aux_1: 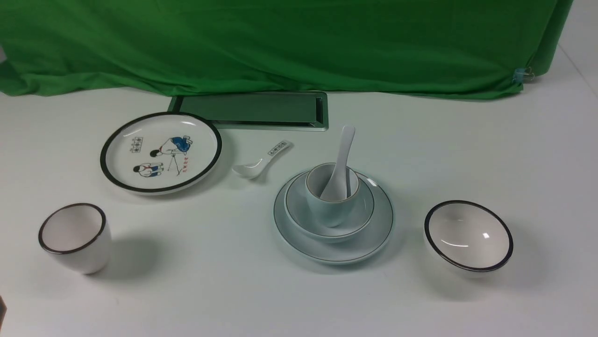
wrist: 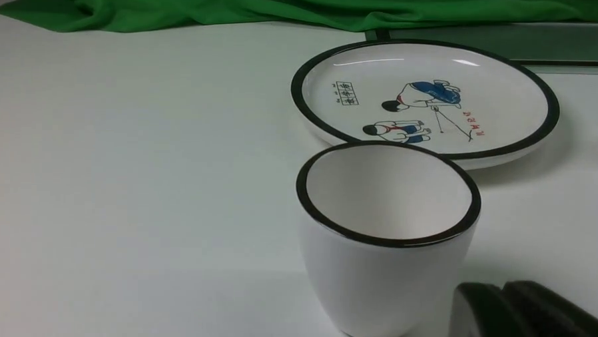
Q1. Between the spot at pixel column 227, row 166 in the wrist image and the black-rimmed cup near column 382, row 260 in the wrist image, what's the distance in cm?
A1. 20.1 cm

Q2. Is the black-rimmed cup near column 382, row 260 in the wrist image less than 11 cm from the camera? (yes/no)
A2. no

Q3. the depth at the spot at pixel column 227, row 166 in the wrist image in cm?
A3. 41.2 cm

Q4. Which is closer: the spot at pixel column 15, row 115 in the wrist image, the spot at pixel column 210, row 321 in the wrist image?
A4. the spot at pixel column 210, row 321 in the wrist image

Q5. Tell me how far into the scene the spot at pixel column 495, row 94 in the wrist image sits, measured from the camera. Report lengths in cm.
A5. 48.1 cm

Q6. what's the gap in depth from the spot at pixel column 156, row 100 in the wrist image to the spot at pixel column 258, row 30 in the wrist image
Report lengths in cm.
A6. 12.7 cm

